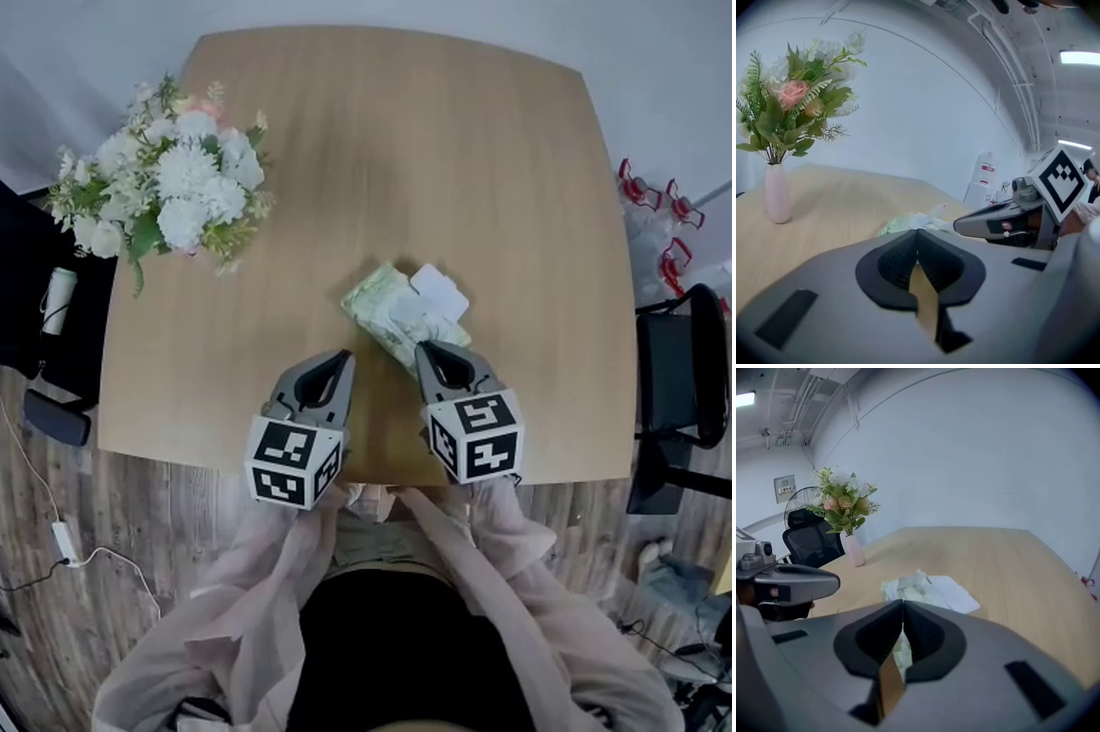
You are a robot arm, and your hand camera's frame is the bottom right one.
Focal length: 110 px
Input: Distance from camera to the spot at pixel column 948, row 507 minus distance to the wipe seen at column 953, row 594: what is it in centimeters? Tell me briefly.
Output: by 58.2 cm
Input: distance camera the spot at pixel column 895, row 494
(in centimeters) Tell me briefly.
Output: Its depth is about 89.4 cm.
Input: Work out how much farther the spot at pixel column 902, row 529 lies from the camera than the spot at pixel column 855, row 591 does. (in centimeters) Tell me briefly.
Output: Estimated 64.1 cm.
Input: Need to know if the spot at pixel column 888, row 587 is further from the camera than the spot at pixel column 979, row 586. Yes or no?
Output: No
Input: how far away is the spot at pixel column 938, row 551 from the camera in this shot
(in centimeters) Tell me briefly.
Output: Depth: 43.3 cm.
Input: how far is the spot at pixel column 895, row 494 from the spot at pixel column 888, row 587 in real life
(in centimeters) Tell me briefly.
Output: Estimated: 93.5 cm.
